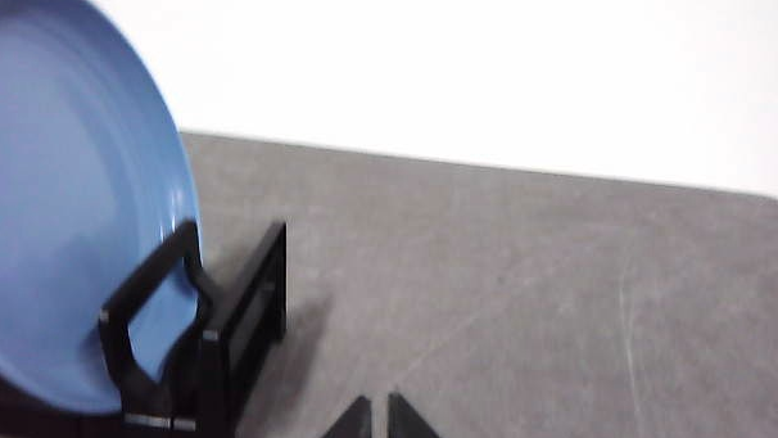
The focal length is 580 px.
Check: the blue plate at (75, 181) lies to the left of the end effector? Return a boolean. true
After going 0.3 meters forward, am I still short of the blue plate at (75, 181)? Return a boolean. false
